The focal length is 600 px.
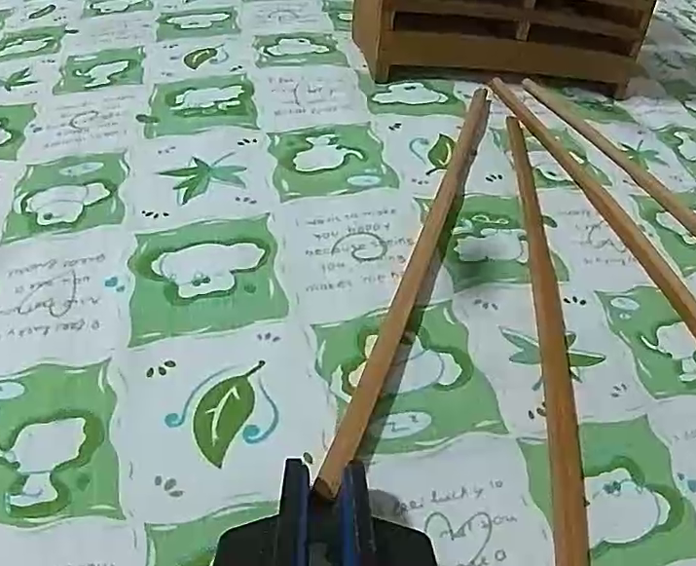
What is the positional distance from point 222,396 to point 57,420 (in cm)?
4.2

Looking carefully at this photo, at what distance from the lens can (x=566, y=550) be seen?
12.3 centimetres

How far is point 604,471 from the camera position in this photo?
0.14 metres

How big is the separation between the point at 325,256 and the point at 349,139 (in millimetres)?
65

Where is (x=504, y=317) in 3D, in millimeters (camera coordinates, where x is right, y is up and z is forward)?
(46, -10, 171)

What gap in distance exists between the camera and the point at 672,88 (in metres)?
0.30

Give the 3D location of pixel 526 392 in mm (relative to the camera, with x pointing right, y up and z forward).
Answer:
(48, -29, 154)

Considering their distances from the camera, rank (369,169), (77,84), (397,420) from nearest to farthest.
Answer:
(397,420) < (369,169) < (77,84)

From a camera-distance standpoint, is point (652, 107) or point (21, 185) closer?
point (21, 185)

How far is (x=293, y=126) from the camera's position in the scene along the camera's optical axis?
0.750 ft

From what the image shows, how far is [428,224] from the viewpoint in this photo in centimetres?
19.5

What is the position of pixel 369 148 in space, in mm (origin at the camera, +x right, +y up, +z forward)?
(8, 51, 222)

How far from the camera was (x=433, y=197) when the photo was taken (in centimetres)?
20.6

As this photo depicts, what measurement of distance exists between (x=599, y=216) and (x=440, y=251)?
0.07 metres

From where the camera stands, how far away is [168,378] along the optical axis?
145 millimetres

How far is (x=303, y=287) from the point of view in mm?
171

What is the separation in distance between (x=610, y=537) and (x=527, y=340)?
0.06m

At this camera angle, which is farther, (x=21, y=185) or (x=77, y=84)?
(x=77, y=84)

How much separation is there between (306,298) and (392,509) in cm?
6.5

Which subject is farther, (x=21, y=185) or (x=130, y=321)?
(x=21, y=185)

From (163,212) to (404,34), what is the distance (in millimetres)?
136

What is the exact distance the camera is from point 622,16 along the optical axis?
257 millimetres

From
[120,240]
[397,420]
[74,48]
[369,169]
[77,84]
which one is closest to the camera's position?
[397,420]
